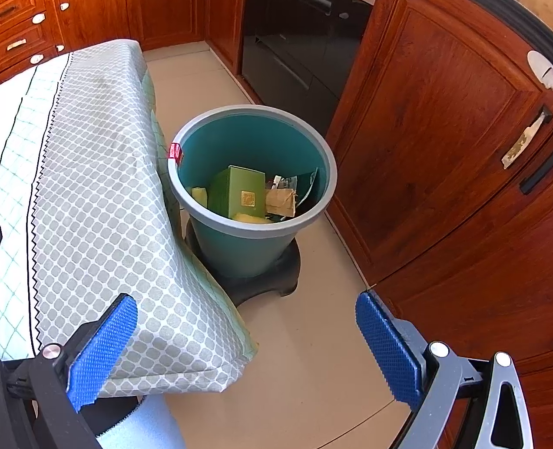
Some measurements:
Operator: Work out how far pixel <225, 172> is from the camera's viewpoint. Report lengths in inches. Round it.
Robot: 15in, roughly.
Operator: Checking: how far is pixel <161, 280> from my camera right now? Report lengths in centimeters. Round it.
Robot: 20cm, roughly.
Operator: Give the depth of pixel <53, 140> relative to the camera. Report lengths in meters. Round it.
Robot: I'd estimate 0.25m.
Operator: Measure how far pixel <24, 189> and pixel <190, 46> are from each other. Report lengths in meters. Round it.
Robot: Approximately 1.39m.
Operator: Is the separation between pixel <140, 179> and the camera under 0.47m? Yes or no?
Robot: Yes.
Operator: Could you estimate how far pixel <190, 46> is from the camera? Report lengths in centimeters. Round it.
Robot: 119cm or so.
